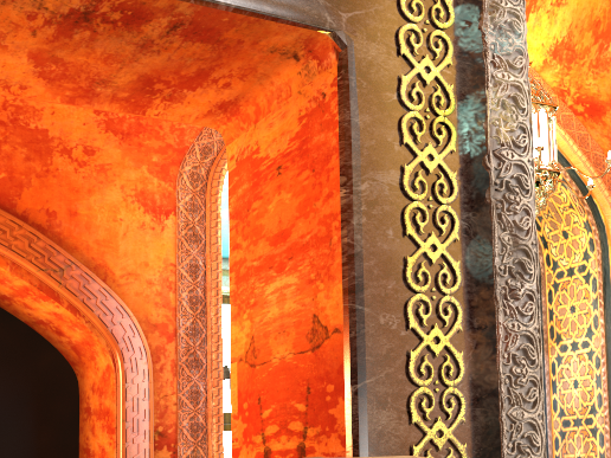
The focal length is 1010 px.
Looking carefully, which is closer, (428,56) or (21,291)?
(428,56)

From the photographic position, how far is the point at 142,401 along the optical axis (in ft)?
20.9

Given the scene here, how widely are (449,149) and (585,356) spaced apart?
5.36 m

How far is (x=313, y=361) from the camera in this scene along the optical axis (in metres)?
3.75

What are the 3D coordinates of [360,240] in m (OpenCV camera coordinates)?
(0.19, 0.04, 3.62)

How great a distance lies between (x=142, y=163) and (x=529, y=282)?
359cm

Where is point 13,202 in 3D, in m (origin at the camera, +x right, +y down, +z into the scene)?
(-1.73, -0.13, 6.37)

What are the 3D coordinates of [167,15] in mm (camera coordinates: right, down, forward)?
(-470, -710, 3644)

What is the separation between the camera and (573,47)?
857 centimetres

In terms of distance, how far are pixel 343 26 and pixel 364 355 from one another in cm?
120

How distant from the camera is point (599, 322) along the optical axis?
8541 millimetres

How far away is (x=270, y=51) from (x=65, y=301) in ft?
9.77

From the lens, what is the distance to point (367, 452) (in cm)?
343

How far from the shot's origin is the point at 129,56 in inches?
156

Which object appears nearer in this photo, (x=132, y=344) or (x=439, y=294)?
(x=439, y=294)

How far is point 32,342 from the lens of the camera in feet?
23.0

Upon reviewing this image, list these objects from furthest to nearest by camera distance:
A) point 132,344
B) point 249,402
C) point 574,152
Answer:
1. point 574,152
2. point 132,344
3. point 249,402

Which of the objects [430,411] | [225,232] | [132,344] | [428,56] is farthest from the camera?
[225,232]

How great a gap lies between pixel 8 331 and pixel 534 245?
427cm

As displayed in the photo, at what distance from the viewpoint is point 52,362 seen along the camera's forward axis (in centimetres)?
704

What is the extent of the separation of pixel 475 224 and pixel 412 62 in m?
0.65

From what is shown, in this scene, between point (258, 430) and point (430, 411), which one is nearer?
point (430, 411)

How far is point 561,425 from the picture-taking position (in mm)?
8830
